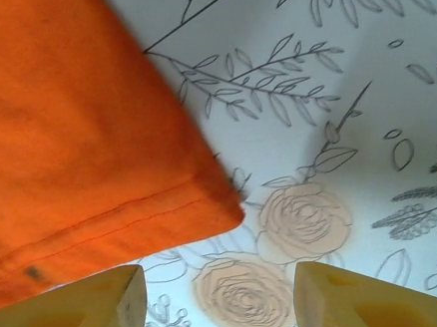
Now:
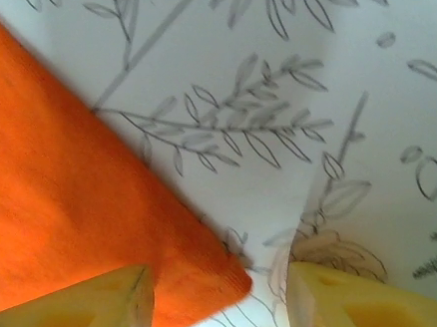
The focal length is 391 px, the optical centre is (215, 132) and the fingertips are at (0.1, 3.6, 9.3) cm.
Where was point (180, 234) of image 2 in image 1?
[195, 166]
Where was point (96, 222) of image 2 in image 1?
[125, 145]
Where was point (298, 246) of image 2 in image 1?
[290, 190]
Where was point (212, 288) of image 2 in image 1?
[211, 216]
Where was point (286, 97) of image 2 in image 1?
[309, 72]
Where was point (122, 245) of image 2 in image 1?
[143, 167]
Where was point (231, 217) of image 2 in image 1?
[241, 159]
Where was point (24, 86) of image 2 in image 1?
[87, 19]
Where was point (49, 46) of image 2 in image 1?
out of view
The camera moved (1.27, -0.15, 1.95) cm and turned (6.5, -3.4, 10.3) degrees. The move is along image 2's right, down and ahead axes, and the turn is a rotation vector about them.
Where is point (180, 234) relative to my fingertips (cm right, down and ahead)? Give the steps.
In image 1: (195, 166)
Lens distortion: small
Corrected for the turn = (195, 166) rotated by (-6.5, 3.4, -10.3) degrees = (229, 212)
Shift in x = 229 - 180 = 49 px
Pixels from centre = 229 - 215 = 14 px
Depth = (focal length · move right - pixels from centre · move ahead) / shift = (391 · 1.27 - 14 · 1.95) / 49 = (496.57 - 27.3) / 49 = 469.27 / 49 = 9.6 cm
Right of the camera = (x - centre x) · depth / focal length = (180 - 215) · 9.6 / 391 = -0.9 cm
Down from the camera = (y - centre y) · depth / focal length = (234 - 132) · 9.6 / 391 = 2.5 cm
From the fingertips = (right, down, depth) - fingertips = (-0.9, 2.5, 9.6) - (0.1, 3.6, 9.3) = (-1.0, -1.1, 0.3) cm
Between the fingers? maybe
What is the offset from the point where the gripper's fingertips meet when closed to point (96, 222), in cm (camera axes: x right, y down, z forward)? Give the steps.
In image 1: (125, 145)
Lens distortion: small
Corrected for the turn = (125, 145) rotated by (-6.5, 3.4, -10.3) degrees = (156, 203)
Shift in x = 156 - 96 = 60 px
Pixels from centre = 156 - 215 = -59 px
Depth = (focal length · move right - pixels from centre · move ahead) / shift = (391 · 1.27 - (-59) · 1.95) / 60 = (496.57 - (-115.05)) / 60 = 611.62 / 60 = 10.2 cm
Right of the camera = (x - centre x) · depth / focal length = (96 - 215) · 10.2 / 391 = -3.1 cm
Down from the camera = (y - centre y) · depth / focal length = (222 - 132) · 10.2 / 391 = 2.3 cm
From the fingertips = (right, down, depth) - fingertips = (-3.1, 2.3, 10.2) - (0.1, 3.6, 9.3) = (-3.2, -1.3, 0.9) cm
Between the fingers? maybe
